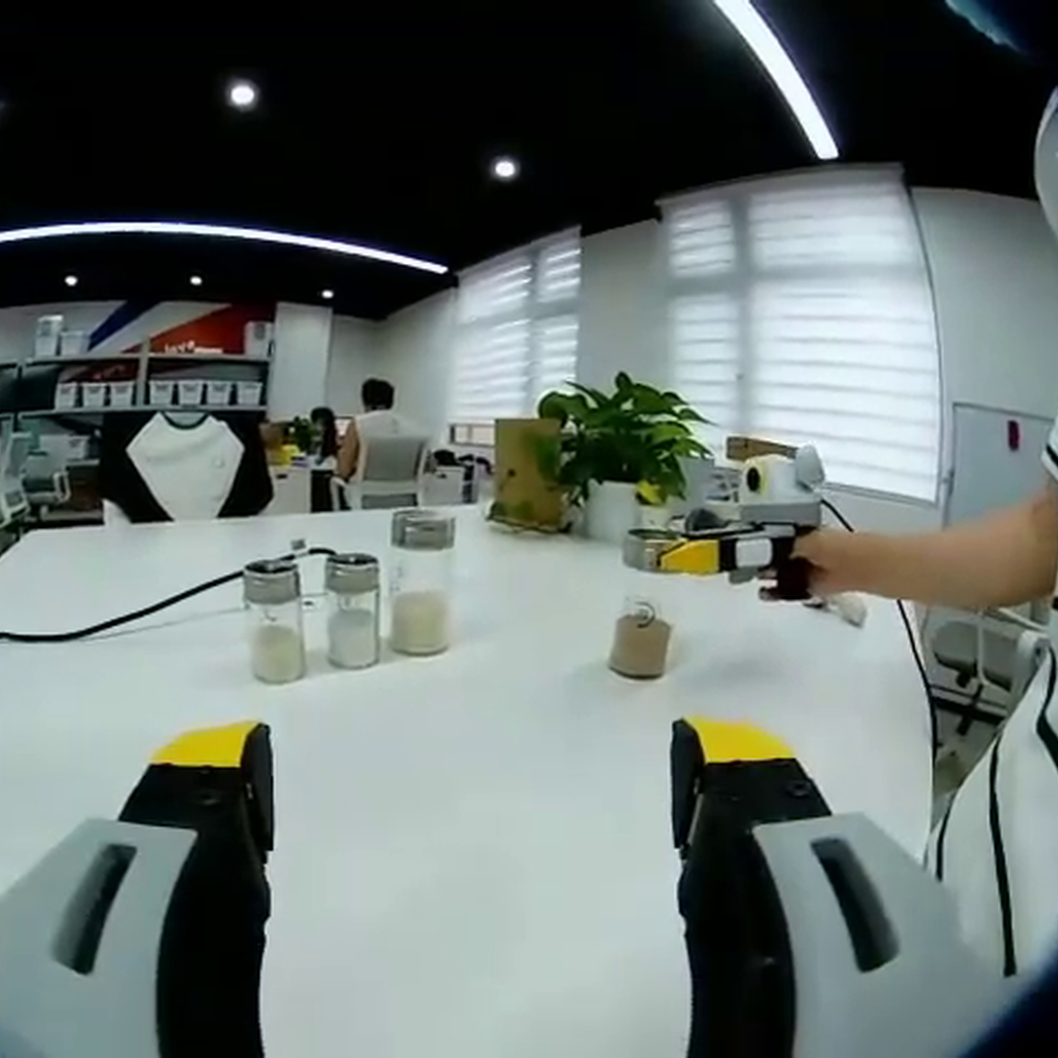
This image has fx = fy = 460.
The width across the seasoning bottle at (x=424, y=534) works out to 0.051 meters.
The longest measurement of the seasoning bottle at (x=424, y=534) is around 0.126 meters.
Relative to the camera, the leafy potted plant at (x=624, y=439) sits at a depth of 0.877 meters.
